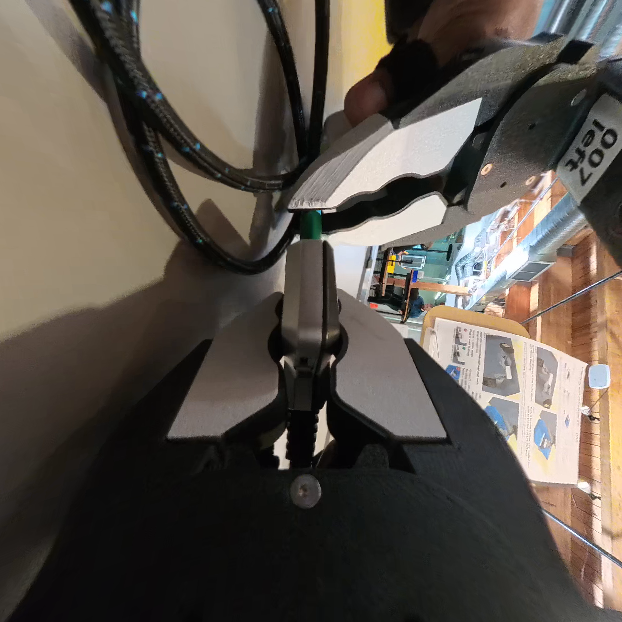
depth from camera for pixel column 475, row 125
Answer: 120 millimetres.
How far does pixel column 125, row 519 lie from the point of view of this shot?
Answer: 49 millimetres.
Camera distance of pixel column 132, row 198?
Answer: 75 millimetres.
